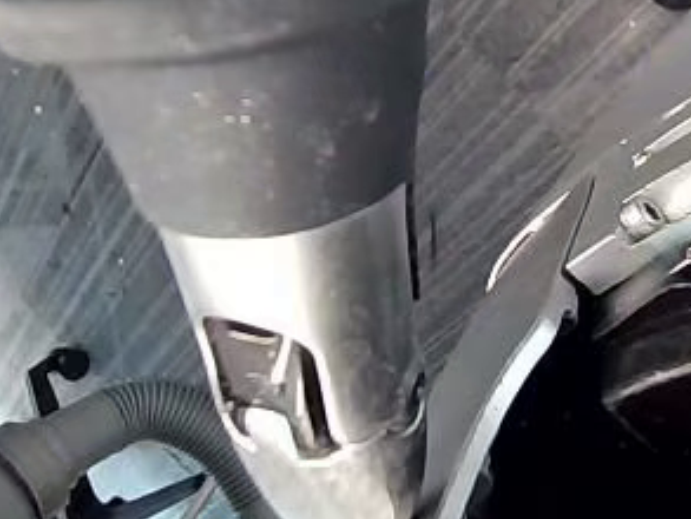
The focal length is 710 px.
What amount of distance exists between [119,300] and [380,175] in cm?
105.4

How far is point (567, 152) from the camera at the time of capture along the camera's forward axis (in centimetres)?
62.5

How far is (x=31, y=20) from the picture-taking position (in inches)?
1.62

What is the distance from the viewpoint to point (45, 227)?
107.5cm

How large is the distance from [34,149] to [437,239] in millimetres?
594

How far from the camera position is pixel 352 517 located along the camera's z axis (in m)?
0.07

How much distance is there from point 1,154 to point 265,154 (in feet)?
3.68

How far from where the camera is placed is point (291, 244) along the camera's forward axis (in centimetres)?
5.2

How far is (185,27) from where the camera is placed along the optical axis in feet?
0.13

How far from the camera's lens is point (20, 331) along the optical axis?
1214 millimetres

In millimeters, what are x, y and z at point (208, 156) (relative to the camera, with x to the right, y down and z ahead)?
(-9, -7, 48)

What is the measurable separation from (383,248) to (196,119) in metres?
0.02

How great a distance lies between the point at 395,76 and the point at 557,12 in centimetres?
59.1

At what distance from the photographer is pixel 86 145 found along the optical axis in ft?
3.15

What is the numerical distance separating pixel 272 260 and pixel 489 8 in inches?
24.08

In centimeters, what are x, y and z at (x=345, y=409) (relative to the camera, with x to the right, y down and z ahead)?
(0.0, 1.2, 6.3)

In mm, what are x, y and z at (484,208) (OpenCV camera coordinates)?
(138, -51, 699)

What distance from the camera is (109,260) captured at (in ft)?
3.39
